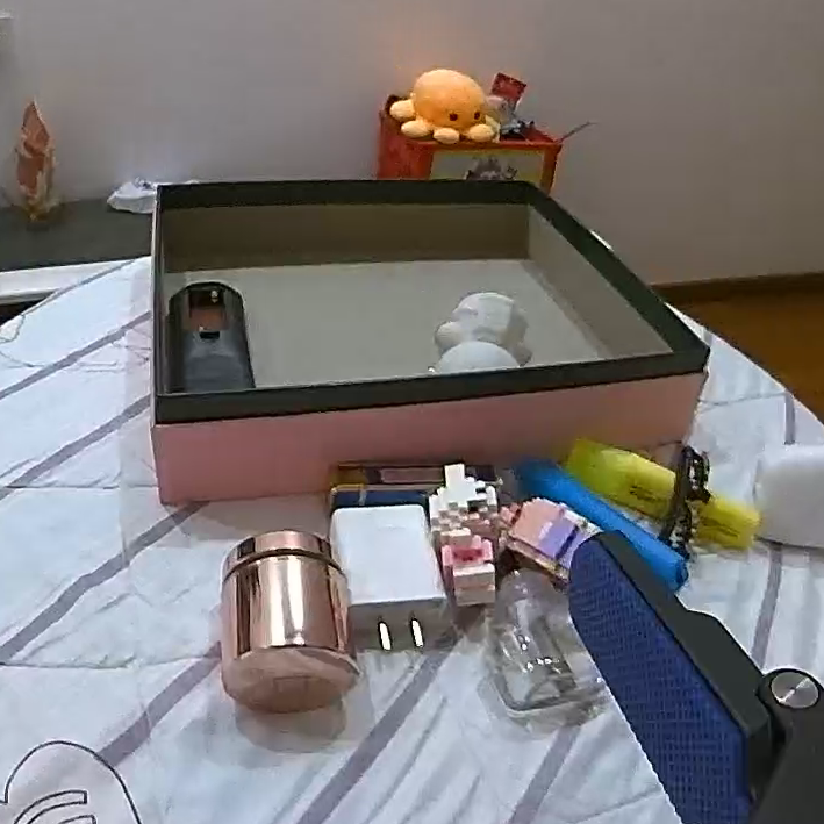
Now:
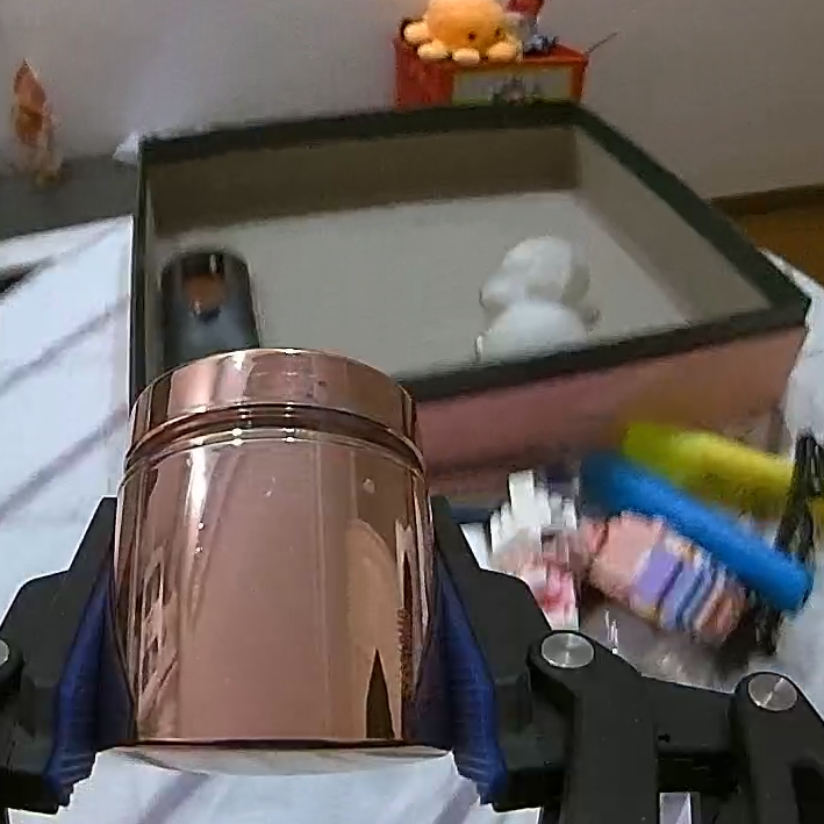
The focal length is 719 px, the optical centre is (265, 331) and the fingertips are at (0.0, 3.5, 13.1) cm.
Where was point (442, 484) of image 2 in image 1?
[392, 469]
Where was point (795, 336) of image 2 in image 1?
[695, 380]
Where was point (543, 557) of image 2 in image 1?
[468, 524]
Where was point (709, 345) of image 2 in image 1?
[622, 381]
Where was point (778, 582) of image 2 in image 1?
[657, 559]
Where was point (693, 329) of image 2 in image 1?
[607, 364]
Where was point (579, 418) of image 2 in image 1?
[509, 429]
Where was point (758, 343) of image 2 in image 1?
[663, 382]
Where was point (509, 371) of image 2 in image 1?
[453, 384]
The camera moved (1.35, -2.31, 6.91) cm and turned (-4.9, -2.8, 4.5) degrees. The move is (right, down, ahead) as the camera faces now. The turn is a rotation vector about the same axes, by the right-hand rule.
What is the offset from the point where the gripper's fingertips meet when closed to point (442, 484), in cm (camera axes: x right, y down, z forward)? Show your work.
Match in image 1: (392, 469)
Lens distortion: small
Without the rotation = (392, 469) rotated by (4.9, 2.8, -4.5) degrees = (435, 396)
Parallax in y = 396 - 484 = -88 px
Pixels from centre = 396 - 331 = 65 px
Depth = (focal length × move down - pixels from centre × move ahead) / parallax = (719 × (-2.31) - 65 × 6.91) / (-88) = (-1660.89 - 449.15) / (-88) = -2110.04 / (-88) = 24.0 cm
Right of the camera ≈ 6.1 cm
Down from the camera ≈ 5.3 cm
From the fingertips = (right, down, depth) - fingertips = (6.1, 5.3, 24.0) - (0.0, 3.5, 13.1) = (6.1, 1.8, 10.9) cm
If I closed now, would that point be between the fingertips? no
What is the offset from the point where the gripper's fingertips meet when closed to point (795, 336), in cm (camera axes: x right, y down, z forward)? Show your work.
Match in image 1: (695, 380)
Lens distortion: large, but it has little effect on this depth
Without the rotation = (695, 380) rotated by (4.9, 2.8, -4.5) degrees = (744, 283)
Parallax in y = 283 - 336 = -53 px
Pixels from centre = 283 - 331 = -48 px
Depth = (focal length × move down - pixels from centre × move ahead) / parallax = (719 × (-2.31) - (-48) × 6.91) / (-53) = (-1660.89 - (-331.68)) / (-53) = -1329.21 / (-53) = 25.1 cm
Right of the camera ≈ 23.2 cm
Down from the camera ≈ 0.2 cm
From the fingertips = (right, down, depth) - fingertips = (23.2, 0.2, 25.1) - (0.0, 3.5, 13.1) = (23.2, -3.3, 12.0) cm
If I closed now, would that point be between the fingertips? no
